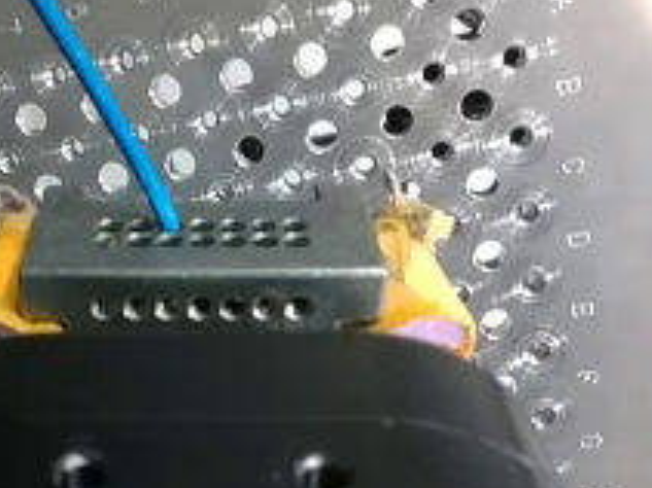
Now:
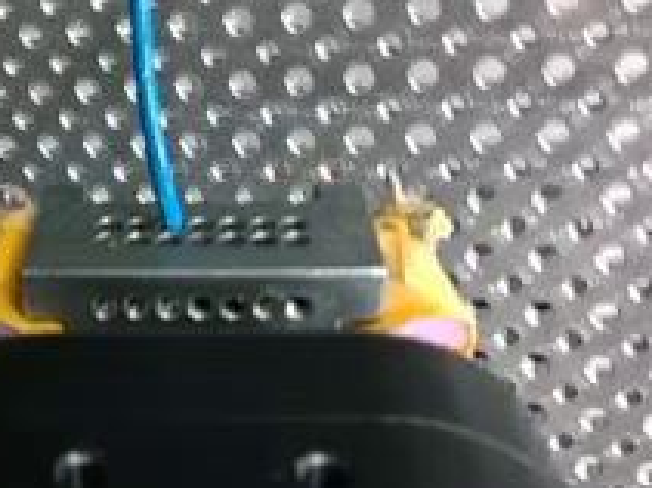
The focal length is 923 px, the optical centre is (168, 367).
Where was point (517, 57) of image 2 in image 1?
out of view
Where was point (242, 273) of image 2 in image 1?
moved
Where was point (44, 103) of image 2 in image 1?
out of view
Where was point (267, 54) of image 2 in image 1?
out of view
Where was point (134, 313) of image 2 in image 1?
moved
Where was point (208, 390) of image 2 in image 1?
on the gripper
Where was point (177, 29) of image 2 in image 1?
out of view
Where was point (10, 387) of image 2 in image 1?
on the gripper
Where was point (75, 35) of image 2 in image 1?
out of view
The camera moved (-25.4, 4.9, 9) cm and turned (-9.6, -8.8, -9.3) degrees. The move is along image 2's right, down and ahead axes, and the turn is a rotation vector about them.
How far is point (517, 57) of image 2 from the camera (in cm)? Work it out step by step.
Same point in image 1: out of view, so can't triangulate
Estimated depth ≈ 28.4 cm
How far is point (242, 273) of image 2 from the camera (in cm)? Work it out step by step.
Same point in image 1: it moved, so can't triangulate
Estimated depth ≈ 11.8 cm
